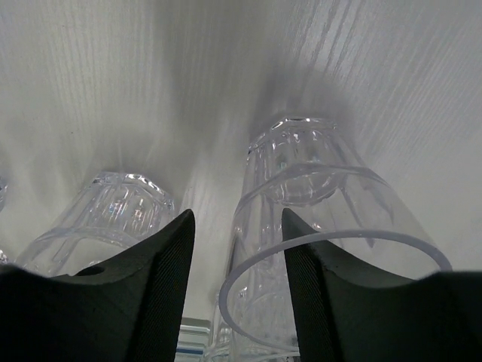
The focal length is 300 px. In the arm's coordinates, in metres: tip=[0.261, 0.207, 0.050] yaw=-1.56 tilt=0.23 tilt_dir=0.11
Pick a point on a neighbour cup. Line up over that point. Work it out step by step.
Neighbour cup: pixel (113, 211)
Where the gripper would land: (239, 172)
Offset right in the picture ≈ -0.081 m
Offset up in the picture ≈ -0.028 m
Picture right, in the arm's axes = (cos(yaw), sin(yaw)) = (cos(-1.56), sin(-1.56)) = (0.011, -1.000)
Picture up, in the arm's axes = (-sin(yaw), cos(yaw)) = (1.000, 0.011)
Move = offset right × picture right + offset up × picture up = -0.081 × (0.011, -1.000) + (-0.028) × (1.000, 0.011) = (-0.029, 0.081) m
New position = tip + move = (0.261, 0.207) + (-0.029, 0.081) = (0.232, 0.288) m
Length of the move = √((-0.029)² + 0.081²) = 0.086 m
Lined up before moving (within 0.02 m)? 0.086 ≥ 0.02, so no
